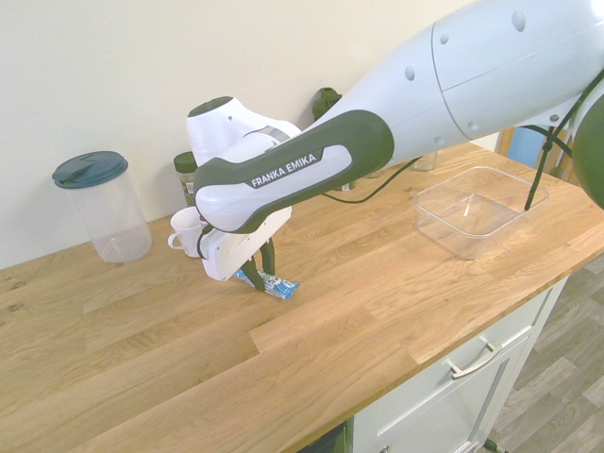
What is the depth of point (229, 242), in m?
0.574
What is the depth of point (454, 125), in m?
0.313
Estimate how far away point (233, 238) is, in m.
0.579
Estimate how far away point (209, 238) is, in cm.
55.5
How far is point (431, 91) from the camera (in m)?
0.301
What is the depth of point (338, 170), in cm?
34.3
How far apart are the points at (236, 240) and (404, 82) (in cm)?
36.7
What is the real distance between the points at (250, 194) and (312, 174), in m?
0.079
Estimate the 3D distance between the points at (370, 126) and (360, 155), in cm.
2.6
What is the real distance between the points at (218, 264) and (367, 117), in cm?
34.5
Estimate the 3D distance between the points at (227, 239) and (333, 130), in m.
0.299
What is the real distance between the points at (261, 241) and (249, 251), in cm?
3.2
